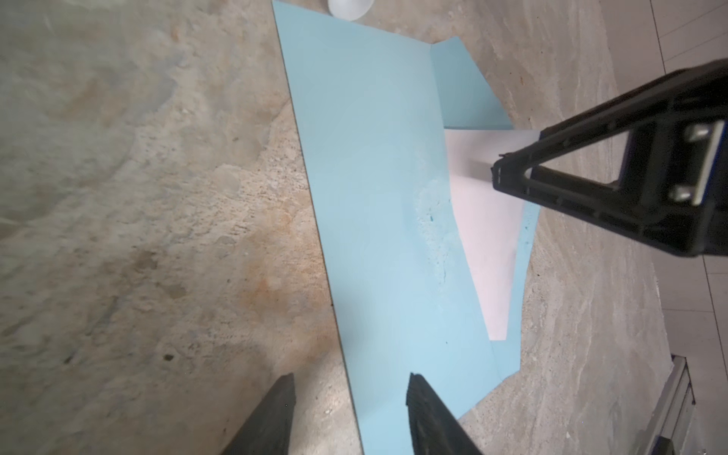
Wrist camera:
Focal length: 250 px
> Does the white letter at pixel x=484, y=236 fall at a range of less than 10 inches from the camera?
yes
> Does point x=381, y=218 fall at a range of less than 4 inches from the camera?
no
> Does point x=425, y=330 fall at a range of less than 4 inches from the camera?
no
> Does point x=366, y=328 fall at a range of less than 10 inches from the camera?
yes
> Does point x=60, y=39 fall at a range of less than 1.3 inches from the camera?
no
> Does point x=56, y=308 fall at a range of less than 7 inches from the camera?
yes
